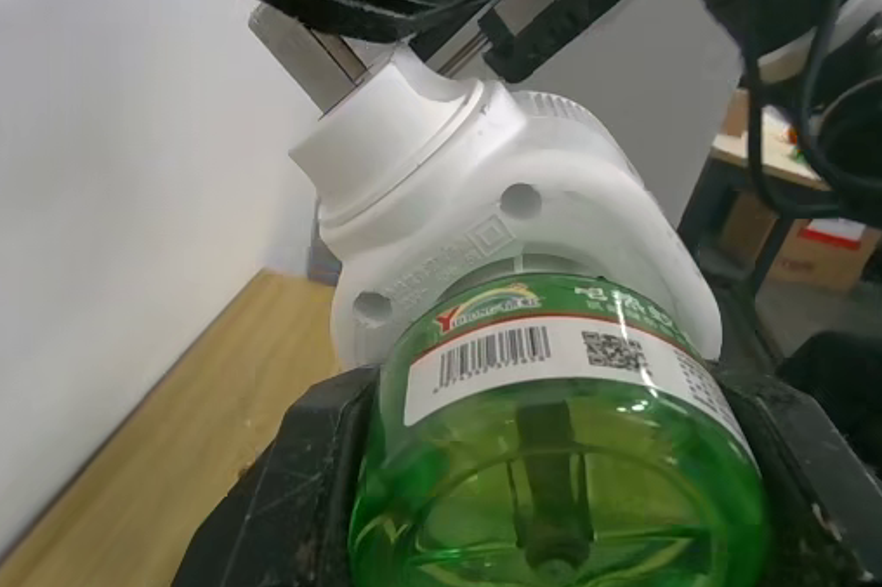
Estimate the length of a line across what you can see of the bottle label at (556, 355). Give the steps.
Real span: about 3.1 cm
Edges: (417, 345), (703, 367)
Apparent span = sqrt((703 - 417)^2 + (367 - 345)^2) = 287 px
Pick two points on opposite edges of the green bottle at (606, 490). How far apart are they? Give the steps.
Real span: about 4.0 cm
Edges: (367, 447), (765, 519)
Apparent span = sqrt((765 - 367)^2 + (519 - 447)^2) = 404 px
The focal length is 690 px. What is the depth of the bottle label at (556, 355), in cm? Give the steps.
Distance from the camera = focal length * real span / apparent span = 690 * 3.1 / 287 = 7.5 cm
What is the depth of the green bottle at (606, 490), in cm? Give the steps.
Distance from the camera = focal length * real span / apparent span = 690 * 4.0 / 404 = 6.8 cm
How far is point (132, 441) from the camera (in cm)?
43.5
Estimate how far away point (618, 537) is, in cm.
7.0
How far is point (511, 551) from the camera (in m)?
0.071
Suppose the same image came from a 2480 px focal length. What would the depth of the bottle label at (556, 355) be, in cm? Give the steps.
Distance from the camera = focal length * real span / apparent span = 2480 * 3.1 / 287 = 26.8 cm
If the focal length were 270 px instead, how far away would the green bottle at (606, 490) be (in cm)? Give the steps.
Distance from the camera = focal length * real span / apparent span = 270 * 4.0 / 404 = 2.7 cm
